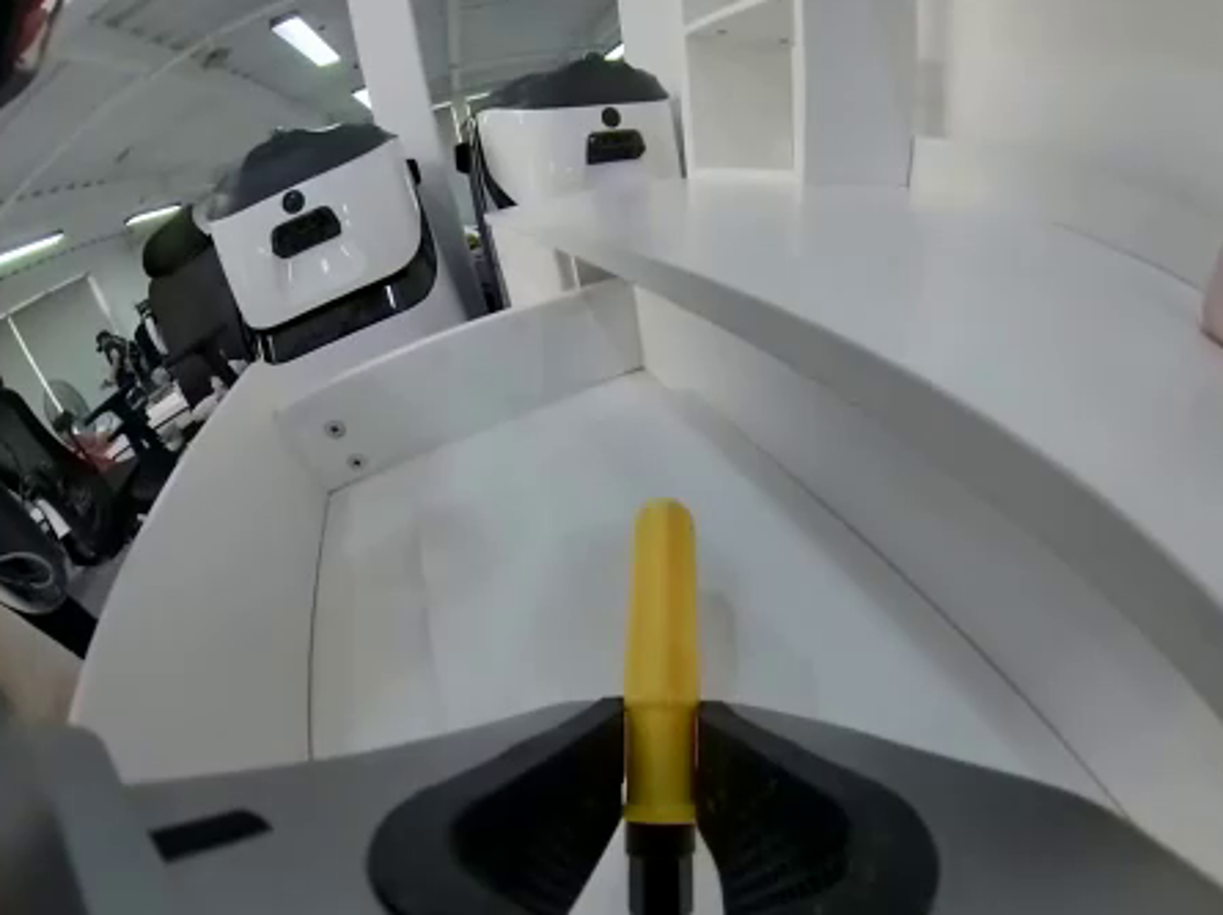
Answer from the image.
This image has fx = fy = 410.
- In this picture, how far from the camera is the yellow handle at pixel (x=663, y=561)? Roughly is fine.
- Somewhere near 13 cm.
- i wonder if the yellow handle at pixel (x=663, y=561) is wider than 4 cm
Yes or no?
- No.
